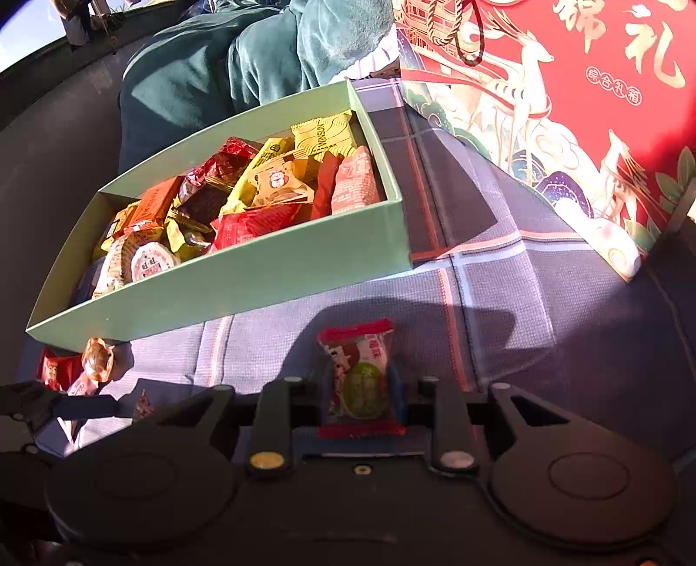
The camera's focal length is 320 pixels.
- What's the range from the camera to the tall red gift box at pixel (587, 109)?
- 0.139 meters or so.
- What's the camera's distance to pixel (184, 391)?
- That's 0.188 meters.
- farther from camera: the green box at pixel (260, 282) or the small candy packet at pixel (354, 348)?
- The green box.
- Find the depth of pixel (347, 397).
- I'd say 0.134 meters.
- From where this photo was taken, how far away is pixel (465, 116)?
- Looks like 0.259 meters.
